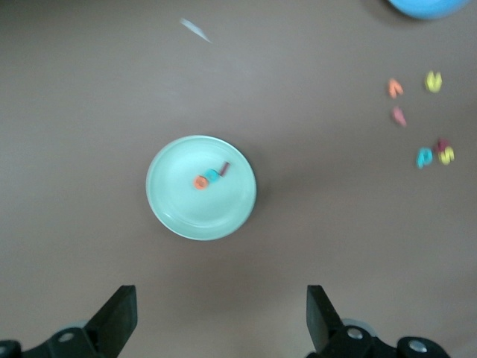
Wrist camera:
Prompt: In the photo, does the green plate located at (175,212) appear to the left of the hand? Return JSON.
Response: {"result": true}

